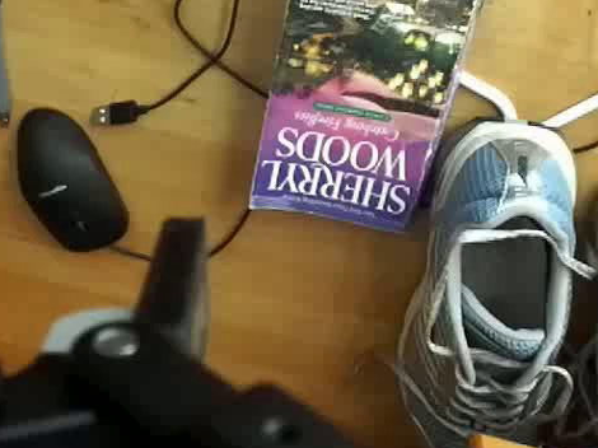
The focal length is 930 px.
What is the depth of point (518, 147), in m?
0.526
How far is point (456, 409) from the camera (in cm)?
58.2
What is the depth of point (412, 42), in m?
0.532
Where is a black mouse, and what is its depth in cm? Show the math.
Position in the image: (65, 183)
Endpoints: (28, 113), (100, 248)
Span in pixels = √((100 − 28)² + (248 − 113)²) = 153 px
True span ≈ 10.5 cm
Depth = focal length × true span ÷ span in pixels = 930 × 10.5 ÷ 153 = 63.8 cm
